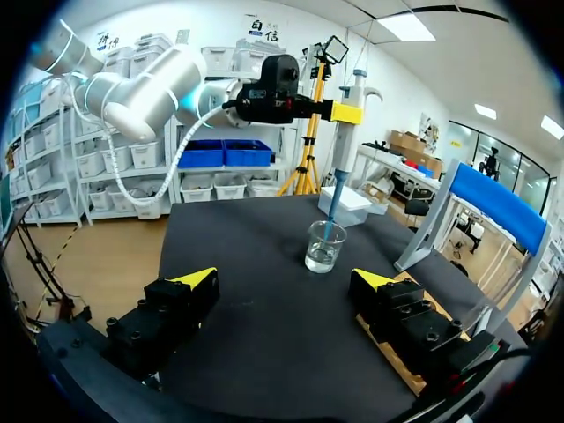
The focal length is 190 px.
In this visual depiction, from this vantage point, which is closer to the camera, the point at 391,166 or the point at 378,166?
the point at 391,166

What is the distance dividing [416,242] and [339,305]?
8.47 inches

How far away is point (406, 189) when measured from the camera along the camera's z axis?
2.787 meters

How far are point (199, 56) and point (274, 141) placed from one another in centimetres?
204.0

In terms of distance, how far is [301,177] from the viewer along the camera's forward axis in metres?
1.794

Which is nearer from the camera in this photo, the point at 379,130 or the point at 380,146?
the point at 380,146

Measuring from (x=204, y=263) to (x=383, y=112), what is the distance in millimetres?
3415

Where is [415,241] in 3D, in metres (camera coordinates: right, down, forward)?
(0.279, 0.077, 0.325)

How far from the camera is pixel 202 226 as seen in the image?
0.406 metres

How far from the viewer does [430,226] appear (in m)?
0.303

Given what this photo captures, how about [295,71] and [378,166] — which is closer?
[295,71]

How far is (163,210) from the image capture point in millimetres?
1551

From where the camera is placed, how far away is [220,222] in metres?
0.435

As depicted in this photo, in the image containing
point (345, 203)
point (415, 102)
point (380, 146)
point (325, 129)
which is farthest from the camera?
point (415, 102)

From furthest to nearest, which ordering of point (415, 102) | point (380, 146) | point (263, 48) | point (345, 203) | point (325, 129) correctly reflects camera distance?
1. point (415, 102)
2. point (325, 129)
3. point (380, 146)
4. point (263, 48)
5. point (345, 203)

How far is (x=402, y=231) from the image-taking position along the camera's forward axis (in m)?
0.503

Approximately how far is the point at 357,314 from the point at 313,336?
3.41 inches

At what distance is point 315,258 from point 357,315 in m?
0.128

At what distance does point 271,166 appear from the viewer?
1736 millimetres

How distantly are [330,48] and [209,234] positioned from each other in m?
1.636

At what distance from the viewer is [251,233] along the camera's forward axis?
0.414 metres

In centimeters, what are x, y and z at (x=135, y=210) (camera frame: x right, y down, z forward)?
(-147.2, 3.8, 137.9)

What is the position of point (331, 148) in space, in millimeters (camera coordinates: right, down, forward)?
(657, -828, 2522)
